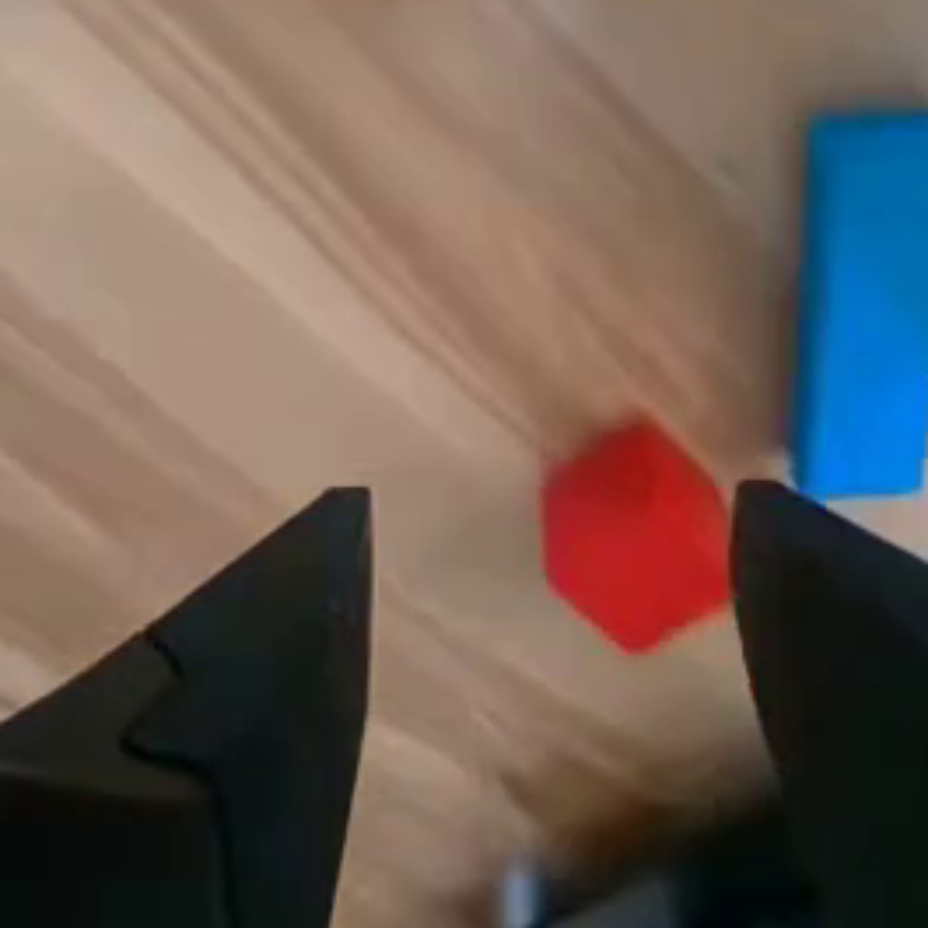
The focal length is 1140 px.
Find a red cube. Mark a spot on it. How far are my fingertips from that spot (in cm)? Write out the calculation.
Where the fingertips would meet: at (566, 532), depth ≈ 10.9 cm
Red cube: at (635, 534), depth ≈ 22.2 cm
Forward = object depth − fingertip depth = 22.2 − 10.9 = 11.3 cm
Right of the fingertips ≈ 2.4 cm
Down from the fingertips ≈ 2.0 cm
Total distance = √(forward² + right² + down²) = √(11.3² + 2.4² + 2.0²) = 11.7 cm
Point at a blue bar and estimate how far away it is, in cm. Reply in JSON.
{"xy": [880, 299], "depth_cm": 20.8}
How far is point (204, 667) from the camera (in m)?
0.07
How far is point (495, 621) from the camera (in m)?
0.27
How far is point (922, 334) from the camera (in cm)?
21.1
